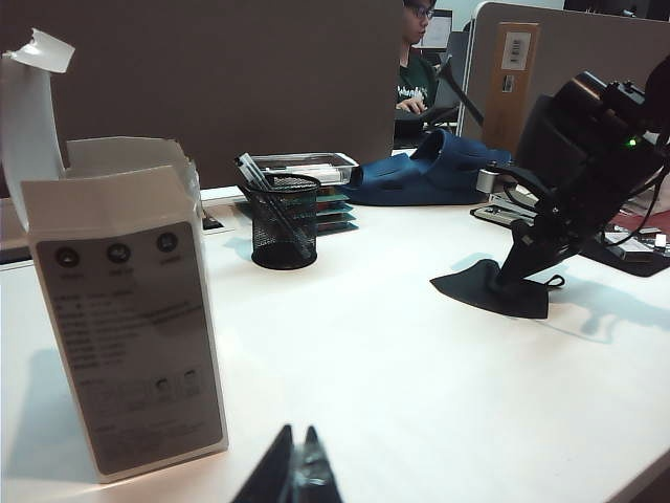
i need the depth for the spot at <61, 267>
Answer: 22.6 centimetres.
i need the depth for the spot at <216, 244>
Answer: 64.1 centimetres.
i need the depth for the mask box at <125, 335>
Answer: 25.4 centimetres.
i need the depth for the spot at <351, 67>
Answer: 86.1 centimetres.
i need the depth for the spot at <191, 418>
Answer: 29.1 centimetres.
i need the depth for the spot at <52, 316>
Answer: 23.6 centimetres.
